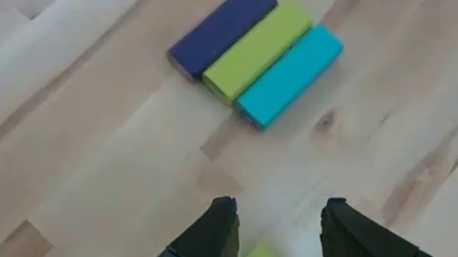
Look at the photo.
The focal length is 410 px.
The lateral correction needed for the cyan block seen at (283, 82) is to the right.
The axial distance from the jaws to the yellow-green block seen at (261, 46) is 15.9 cm.
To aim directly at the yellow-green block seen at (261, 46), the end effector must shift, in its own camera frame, up.
